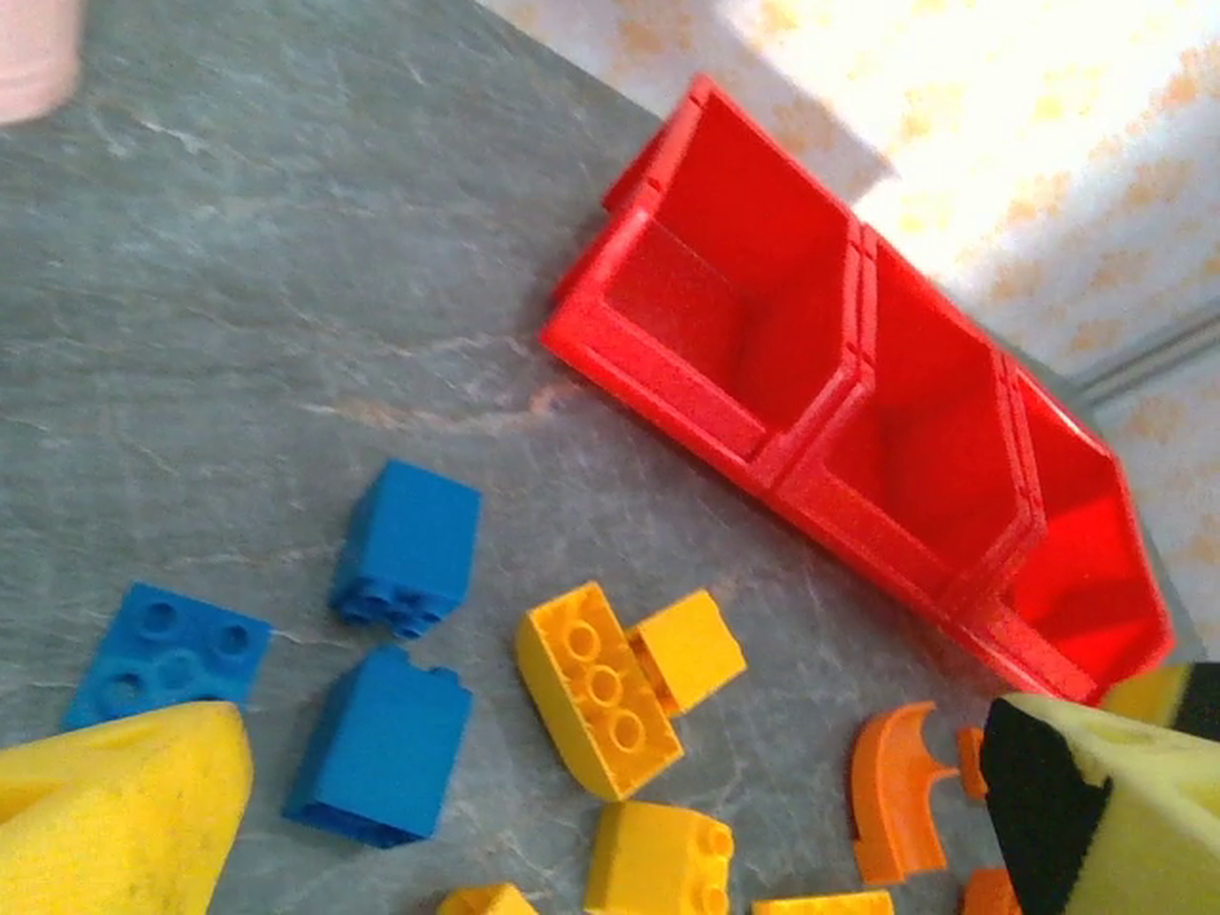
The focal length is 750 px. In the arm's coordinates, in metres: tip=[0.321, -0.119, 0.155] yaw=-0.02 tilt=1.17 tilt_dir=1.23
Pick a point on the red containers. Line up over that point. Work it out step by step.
Red containers: at (858, 401)
Where the gripper would land: (277, 860)
Gap right in the picture ≈ 0.178 m
Gap up in the picture ≈ 0.182 m
Picture right, in the arm's axes = (cos(yaw), sin(yaw)) = (cos(-0.02), sin(-0.02)) = (1.000, -0.020)
Picture up, in the arm's axes = (-sin(yaw), cos(yaw)) = (0.020, 1.000)
Move = gap right × picture right + gap up × picture up = 0.178 × (1.000, -0.020) + 0.182 × (0.020, 1.000) = (0.182, 0.178) m
Goal = tip + move = (0.321, -0.119) + (0.182, 0.178) = (0.503, 0.059) m
Distance to move = √(0.182² + 0.178²) = 0.255 m
Lined up already (within 0.02 m)? 0.255 ≥ 0.02, so no
